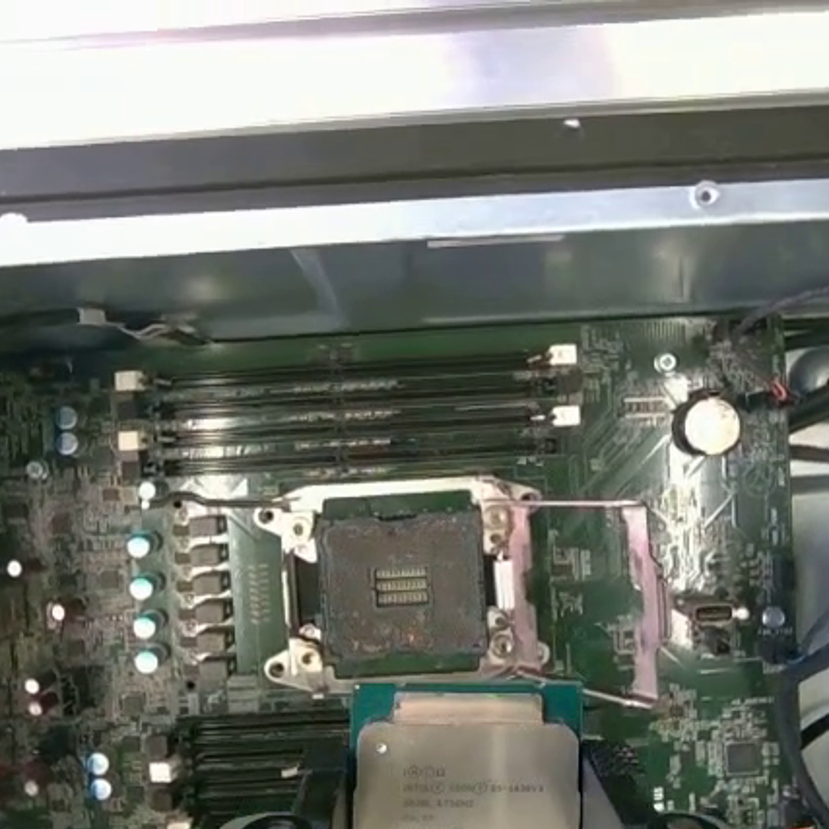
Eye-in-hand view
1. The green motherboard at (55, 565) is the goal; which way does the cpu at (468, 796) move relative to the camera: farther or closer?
farther
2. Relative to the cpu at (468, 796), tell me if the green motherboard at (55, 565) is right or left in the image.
left
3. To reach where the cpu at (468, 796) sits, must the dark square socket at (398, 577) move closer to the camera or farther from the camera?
closer
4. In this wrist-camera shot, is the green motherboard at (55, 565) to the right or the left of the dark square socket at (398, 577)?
left
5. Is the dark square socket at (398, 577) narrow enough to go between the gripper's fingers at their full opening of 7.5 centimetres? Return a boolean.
true
